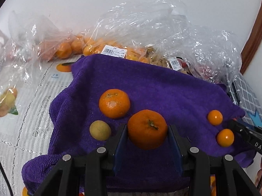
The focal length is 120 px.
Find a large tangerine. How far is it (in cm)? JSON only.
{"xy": [147, 129], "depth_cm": 10.3}
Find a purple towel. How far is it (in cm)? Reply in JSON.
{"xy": [159, 86], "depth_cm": 24.8}
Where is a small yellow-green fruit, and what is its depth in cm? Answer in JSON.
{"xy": [100, 130], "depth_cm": 12.0}
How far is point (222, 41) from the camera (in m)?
0.242
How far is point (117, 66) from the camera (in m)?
0.217
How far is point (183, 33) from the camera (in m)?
0.305
